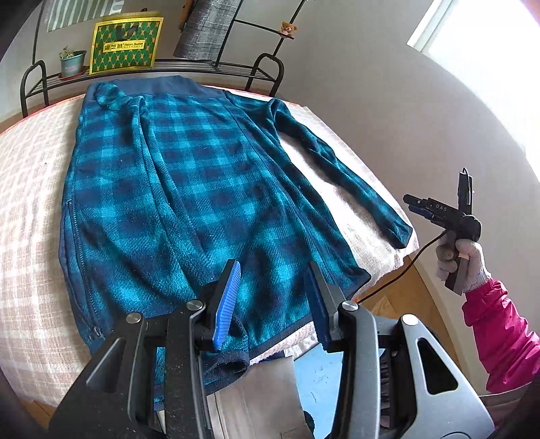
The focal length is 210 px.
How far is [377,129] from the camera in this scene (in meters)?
1.01

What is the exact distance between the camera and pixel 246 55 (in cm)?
119.2

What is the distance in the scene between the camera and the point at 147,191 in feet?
0.68

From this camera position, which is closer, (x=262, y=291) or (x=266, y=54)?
(x=262, y=291)

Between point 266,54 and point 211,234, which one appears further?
point 266,54

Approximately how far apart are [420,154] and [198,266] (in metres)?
1.15

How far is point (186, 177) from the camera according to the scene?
10.85 inches

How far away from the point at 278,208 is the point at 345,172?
0.868 feet

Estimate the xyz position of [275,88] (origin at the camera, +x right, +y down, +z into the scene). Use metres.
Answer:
(0.032, -0.795, 1.112)

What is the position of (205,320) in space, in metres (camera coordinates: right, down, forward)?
(-0.026, 0.041, 0.072)

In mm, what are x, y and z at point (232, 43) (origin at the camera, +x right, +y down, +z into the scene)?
(-269, -1227, 1068)

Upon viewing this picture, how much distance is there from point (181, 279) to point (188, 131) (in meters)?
0.28

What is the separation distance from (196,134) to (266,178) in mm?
156

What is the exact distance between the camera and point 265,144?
0.39 m

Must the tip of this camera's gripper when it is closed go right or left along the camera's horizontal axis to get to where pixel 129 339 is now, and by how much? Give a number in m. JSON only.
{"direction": "left", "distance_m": 0.051}

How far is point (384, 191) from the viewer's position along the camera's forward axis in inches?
20.96

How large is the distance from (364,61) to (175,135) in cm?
124.8

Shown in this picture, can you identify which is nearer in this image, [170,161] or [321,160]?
[170,161]

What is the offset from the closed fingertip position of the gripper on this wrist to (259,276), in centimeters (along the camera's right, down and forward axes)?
(-1.2, 3.2, 9.7)

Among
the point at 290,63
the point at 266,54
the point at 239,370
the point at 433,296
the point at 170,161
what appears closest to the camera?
the point at 239,370

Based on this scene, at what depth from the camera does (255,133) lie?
40.1 cm

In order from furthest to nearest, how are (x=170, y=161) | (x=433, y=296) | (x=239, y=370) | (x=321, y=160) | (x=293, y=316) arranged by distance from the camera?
1. (x=433, y=296)
2. (x=321, y=160)
3. (x=170, y=161)
4. (x=293, y=316)
5. (x=239, y=370)

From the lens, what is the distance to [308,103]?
1.36m

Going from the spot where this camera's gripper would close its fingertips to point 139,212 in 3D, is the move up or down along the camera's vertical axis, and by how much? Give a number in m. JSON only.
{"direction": "up", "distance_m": 0.039}

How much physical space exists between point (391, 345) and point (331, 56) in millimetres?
1574

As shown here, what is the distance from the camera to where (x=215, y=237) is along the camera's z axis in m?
0.24

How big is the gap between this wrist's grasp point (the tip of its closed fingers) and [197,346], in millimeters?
74
